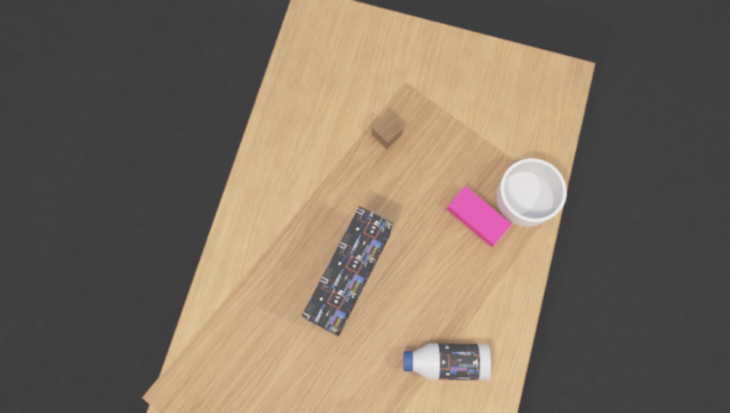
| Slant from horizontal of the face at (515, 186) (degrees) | 0° |
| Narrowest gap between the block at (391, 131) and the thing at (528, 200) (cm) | 17.6 cm |
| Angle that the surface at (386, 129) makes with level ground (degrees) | 0° |
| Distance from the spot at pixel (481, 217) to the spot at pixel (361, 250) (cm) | 21.4 cm |
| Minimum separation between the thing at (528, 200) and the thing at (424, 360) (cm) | 19.5 cm |
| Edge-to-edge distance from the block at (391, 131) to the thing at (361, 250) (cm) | 12.8 cm |
